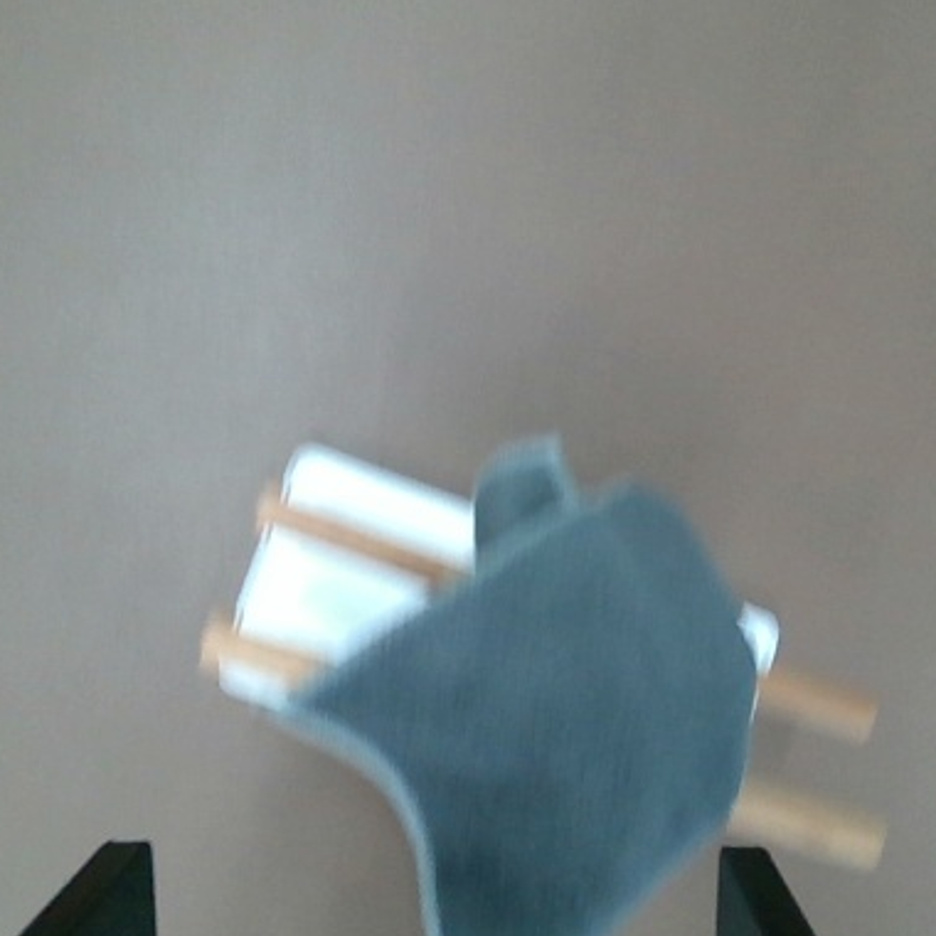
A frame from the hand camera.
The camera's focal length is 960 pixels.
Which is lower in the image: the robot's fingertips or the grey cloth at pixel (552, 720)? the robot's fingertips
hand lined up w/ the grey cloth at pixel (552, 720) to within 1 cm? nope
